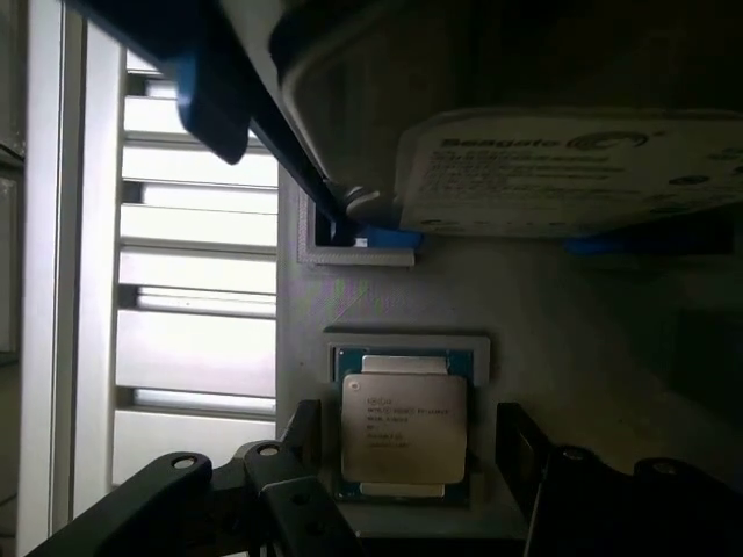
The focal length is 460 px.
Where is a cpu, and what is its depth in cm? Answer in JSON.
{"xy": [404, 406], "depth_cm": 15.2}
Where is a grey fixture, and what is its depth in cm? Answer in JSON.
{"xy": [581, 337], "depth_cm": 16.3}
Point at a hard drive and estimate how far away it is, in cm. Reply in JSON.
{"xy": [557, 161], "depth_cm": 5.8}
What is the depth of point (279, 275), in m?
0.167
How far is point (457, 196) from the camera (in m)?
0.084
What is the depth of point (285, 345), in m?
0.167
